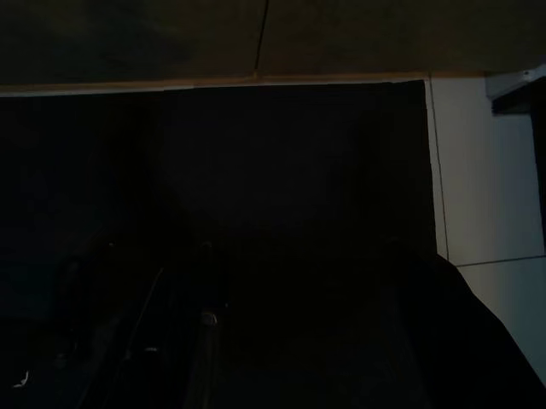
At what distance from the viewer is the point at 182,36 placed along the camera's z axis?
47.3 centimetres

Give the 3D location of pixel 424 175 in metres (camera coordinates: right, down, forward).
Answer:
(0.334, -0.042, 0.766)

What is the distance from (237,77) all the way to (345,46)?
198mm

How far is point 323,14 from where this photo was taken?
0.450 m

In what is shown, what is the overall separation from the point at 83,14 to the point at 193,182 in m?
0.346

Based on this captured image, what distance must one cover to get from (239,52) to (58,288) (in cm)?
53.8

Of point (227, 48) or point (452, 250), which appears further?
point (452, 250)

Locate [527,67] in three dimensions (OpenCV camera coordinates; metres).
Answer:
(0.502, -0.250, 0.685)

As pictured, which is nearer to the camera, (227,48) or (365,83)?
(227,48)

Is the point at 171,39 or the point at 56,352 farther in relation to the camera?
the point at 56,352

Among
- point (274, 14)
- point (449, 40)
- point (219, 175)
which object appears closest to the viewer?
point (274, 14)

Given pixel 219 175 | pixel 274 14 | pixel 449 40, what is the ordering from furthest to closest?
pixel 219 175
pixel 449 40
pixel 274 14

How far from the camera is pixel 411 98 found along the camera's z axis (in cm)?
76.4

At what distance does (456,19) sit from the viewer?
487 mm

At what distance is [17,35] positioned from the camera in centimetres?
43.9

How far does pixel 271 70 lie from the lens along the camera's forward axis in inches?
23.88

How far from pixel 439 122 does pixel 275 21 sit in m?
0.492

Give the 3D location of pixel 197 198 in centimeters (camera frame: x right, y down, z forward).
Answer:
(-15.1, 0.6, 69.0)

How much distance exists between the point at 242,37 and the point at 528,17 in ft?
1.344

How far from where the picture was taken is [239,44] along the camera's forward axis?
509 millimetres

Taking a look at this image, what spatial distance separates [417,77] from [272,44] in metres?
0.388

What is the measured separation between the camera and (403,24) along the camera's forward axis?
19.17 inches

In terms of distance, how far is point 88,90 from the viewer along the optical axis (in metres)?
0.655
